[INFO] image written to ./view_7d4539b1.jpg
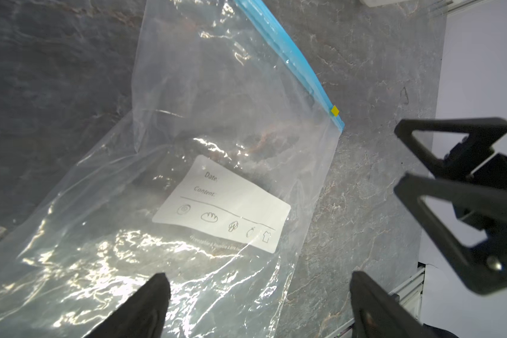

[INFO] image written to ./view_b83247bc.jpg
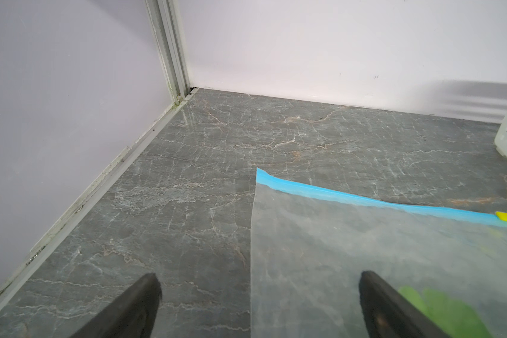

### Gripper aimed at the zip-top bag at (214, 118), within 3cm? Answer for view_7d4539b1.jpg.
no

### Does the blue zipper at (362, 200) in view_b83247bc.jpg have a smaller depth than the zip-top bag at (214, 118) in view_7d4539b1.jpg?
no

